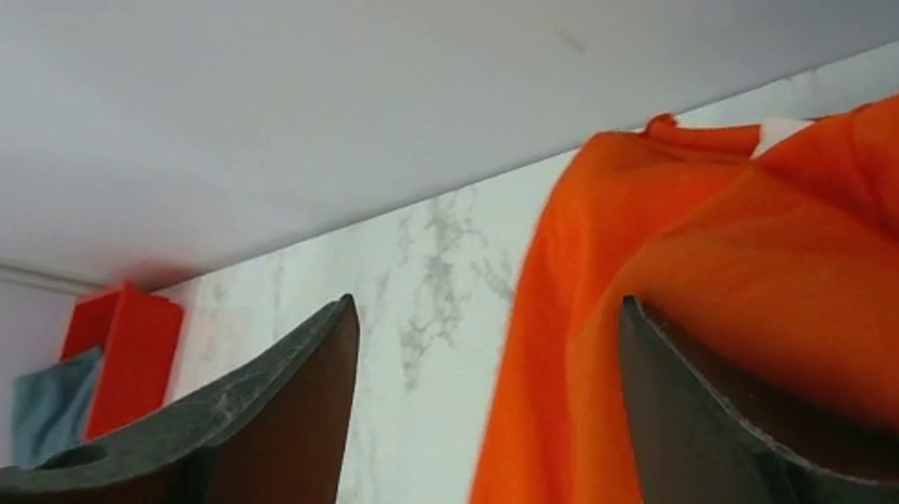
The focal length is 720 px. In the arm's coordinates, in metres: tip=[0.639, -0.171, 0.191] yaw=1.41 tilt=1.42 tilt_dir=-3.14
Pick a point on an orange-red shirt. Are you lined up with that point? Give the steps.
Orange-red shirt: pixel (773, 329)
Spot straight below the gripper: (842, 428)
Gap right in the image ≈ 0.055 m (as if seen from straight overhead; perspective puts the point's pixel left of the landing spot)
Gap up in the image ≈ -0.013 m (as if seen from straight overhead; perspective puts the point's pixel above the landing spot)
Image right, in the arm's axes = (cos(yaw), sin(yaw)) = (cos(1.41), sin(1.41)) = (0.160, 0.987)
Image up, in the arm's axes = (-sin(yaw), cos(yaw)) = (-0.987, 0.160)
Move = gap right × image right + gap up × image up = 0.055 × (0.160, 0.987) + (-0.013) × (-0.987, 0.160) = (0.022, 0.052) m
Goal = tip + move = (0.639, -0.171) + (0.022, 0.052) = (0.661, -0.119) m
Distance to move = √(0.022² + 0.052²) = 0.056 m
Lined up (within 0.02 m)? 0.056 ≥ 0.02, so no
